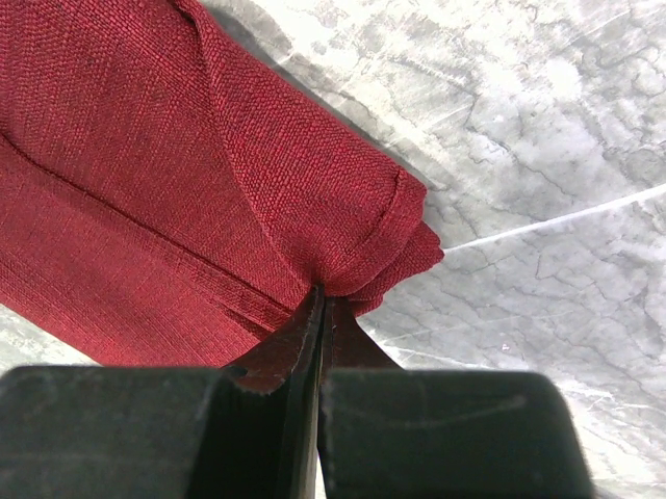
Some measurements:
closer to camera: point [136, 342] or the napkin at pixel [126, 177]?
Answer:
The napkin at pixel [126, 177] is nearer.
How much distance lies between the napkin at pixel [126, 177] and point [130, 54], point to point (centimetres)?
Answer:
Estimated: 4.2cm.
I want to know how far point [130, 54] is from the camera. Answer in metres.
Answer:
It's 0.111m away.
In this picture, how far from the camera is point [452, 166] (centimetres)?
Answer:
It's 12.0cm away.
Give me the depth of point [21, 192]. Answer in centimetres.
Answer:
That's 15.3cm.
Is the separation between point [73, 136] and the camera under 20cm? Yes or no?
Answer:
Yes
